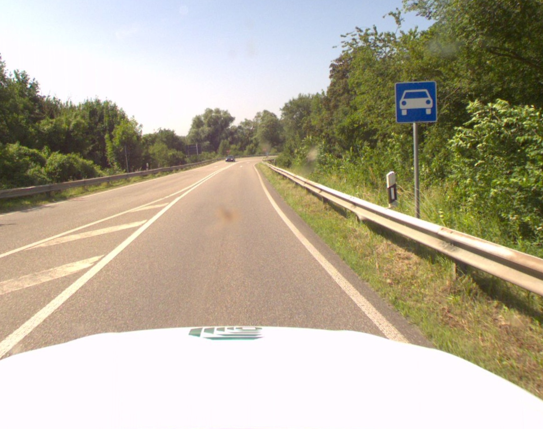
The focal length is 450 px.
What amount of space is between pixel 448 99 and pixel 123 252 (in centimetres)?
1654

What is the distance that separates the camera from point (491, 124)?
9.68 meters

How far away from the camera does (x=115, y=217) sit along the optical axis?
38.6ft

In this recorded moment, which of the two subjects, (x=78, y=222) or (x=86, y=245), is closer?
(x=86, y=245)

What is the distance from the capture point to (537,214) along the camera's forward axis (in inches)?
352

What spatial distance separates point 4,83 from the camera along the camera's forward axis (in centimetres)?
4271

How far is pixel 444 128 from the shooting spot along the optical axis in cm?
2104

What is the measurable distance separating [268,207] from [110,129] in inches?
1587

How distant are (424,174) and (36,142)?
32.5 meters

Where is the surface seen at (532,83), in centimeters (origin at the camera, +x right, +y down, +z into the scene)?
(983, -505, 1812)

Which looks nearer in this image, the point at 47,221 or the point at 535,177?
the point at 535,177

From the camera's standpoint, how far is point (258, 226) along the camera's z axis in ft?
33.6

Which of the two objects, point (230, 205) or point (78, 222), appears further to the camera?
point (230, 205)

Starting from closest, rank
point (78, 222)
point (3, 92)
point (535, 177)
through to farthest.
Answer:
1. point (535, 177)
2. point (78, 222)
3. point (3, 92)

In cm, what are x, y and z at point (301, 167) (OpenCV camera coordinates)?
(246, -429, 4141)

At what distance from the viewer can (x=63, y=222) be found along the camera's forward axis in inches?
430

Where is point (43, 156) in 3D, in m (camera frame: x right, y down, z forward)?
(-16.74, -4.14, 30.96)

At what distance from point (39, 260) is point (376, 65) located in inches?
1021

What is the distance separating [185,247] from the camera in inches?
308

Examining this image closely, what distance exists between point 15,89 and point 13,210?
150 feet

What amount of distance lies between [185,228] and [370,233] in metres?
3.94

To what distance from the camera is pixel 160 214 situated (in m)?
12.3

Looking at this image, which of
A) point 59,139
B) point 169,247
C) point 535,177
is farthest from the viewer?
point 59,139
